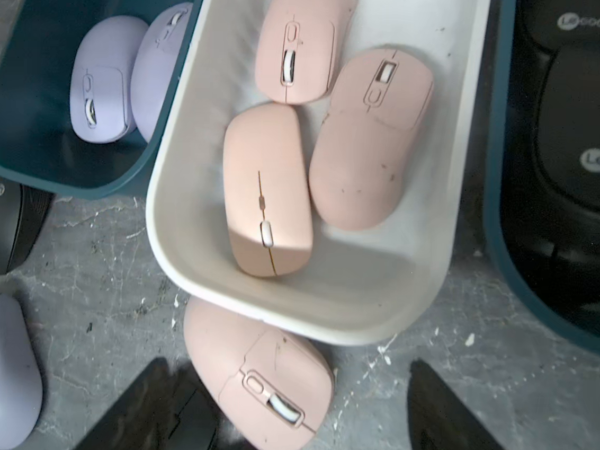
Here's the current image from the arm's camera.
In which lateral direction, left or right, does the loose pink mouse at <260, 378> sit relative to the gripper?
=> left
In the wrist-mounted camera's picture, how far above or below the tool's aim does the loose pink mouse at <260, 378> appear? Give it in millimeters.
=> Should be 95 mm down.
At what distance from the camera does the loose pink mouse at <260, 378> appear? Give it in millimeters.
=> Roughly 197 mm.
